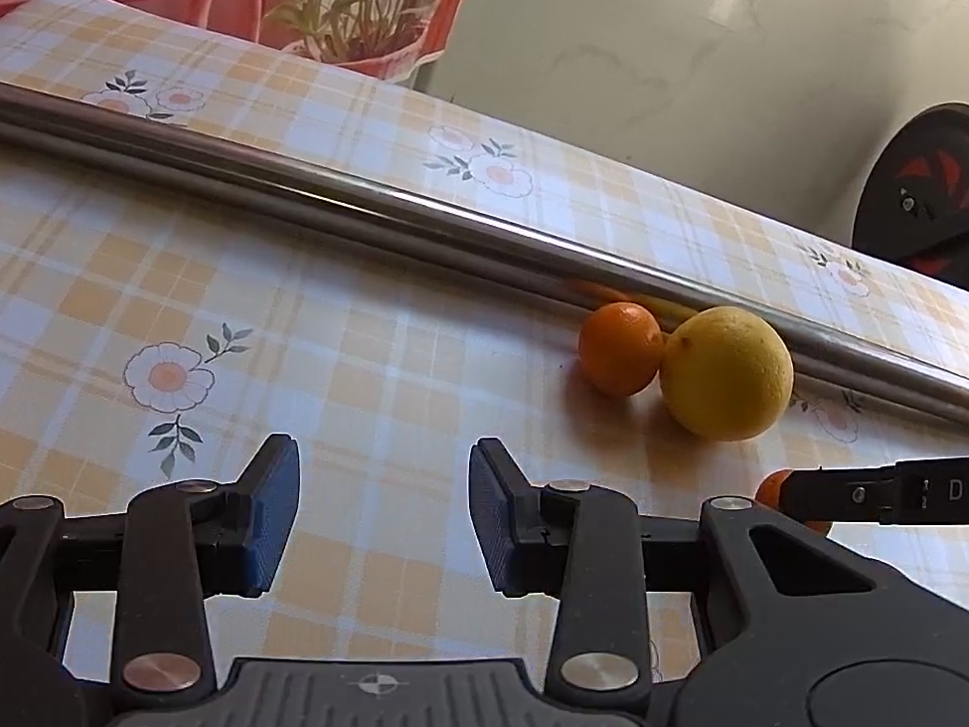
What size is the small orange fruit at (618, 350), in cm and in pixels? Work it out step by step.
Actual span ≈ 3.8 cm
Edges: (607, 393), (632, 302)
Span in the image = √((632 − 607)² + (393 − 302)²) = 94 px
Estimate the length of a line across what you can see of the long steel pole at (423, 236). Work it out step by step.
Actual span ≈ 2.8 cm
Edges: (416, 261), (434, 198)
Span in the image = √((434 − 416)² + (261 − 198)²) = 66 px
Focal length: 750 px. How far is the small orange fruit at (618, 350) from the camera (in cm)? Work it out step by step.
Depth = focal length × actual span ÷ span in the image = 750 × 3.8 ÷ 94 = 30.3 cm
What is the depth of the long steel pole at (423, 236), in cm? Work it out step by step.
Depth = focal length × actual span ÷ span in the image = 750 × 2.8 ÷ 66 = 31.8 cm
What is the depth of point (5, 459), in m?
0.207
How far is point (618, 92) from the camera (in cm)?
139.3
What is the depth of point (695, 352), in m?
0.272
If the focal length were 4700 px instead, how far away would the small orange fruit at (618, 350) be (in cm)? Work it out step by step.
Depth = focal length × actual span ÷ span in the image = 4700 × 3.8 ÷ 94 = 190.0 cm
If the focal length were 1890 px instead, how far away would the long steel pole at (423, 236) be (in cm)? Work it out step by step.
Depth = focal length × actual span ÷ span in the image = 1890 × 2.8 ÷ 66 = 80.2 cm
